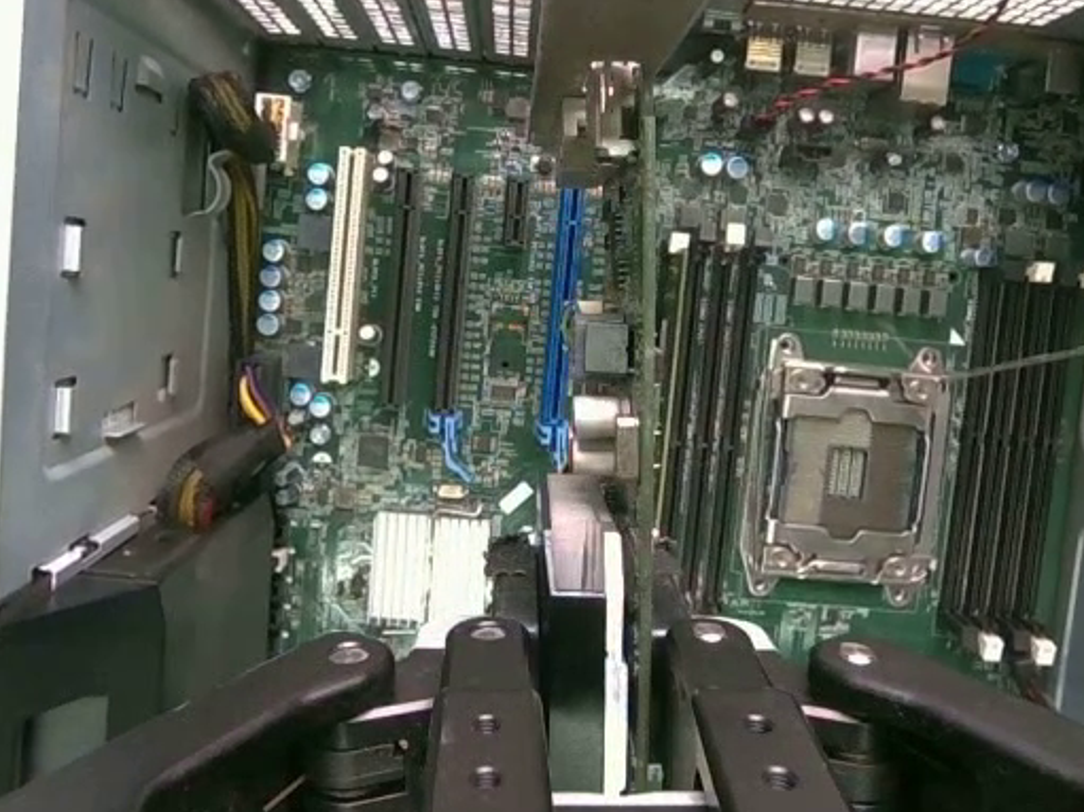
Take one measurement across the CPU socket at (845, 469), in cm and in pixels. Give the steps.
Actual span: about 8.3 cm
Opposite edges: (835, 580), (856, 367)
Apparent span = sqrt((856 - 835)^2 + (580 - 367)^2) = 214 px
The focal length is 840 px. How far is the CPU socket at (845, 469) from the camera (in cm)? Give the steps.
Depth = focal length * actual span / apparent span = 840 * 8.3 / 214 = 32.6 cm
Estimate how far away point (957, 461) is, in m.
0.323
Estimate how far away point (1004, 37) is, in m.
0.287
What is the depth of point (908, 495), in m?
0.322
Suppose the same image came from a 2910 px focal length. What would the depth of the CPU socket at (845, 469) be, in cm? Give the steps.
Depth = focal length * actual span / apparent span = 2910 * 8.3 / 214 = 112.9 cm
